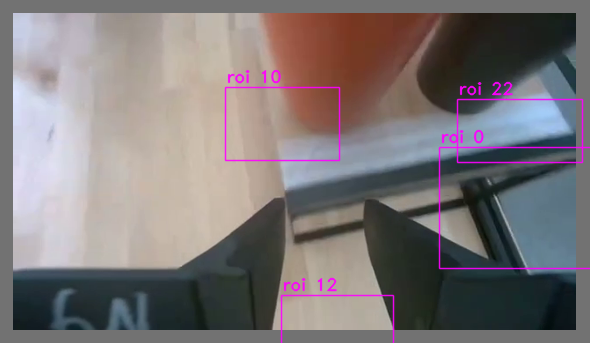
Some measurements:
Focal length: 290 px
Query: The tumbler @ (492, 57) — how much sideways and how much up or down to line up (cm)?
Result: 9.0 to the right / 5.9 up
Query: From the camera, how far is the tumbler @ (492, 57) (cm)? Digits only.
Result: 14.3
